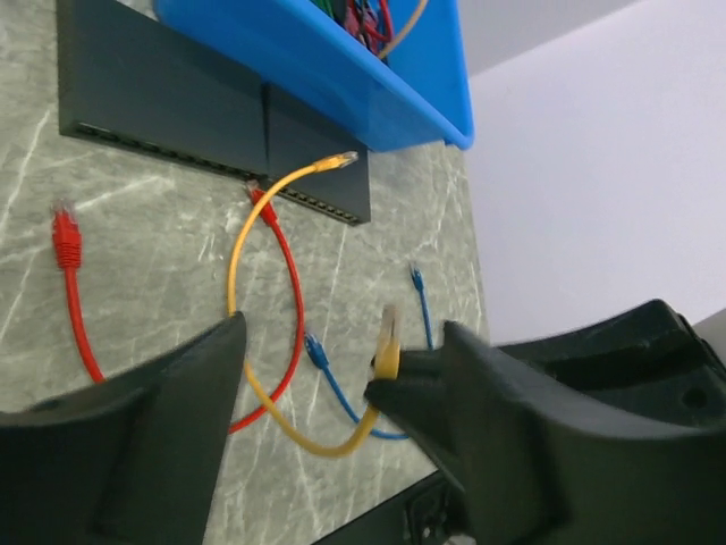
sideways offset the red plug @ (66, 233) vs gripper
17.6 cm to the left
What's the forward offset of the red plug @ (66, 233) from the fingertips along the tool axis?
10.8 cm
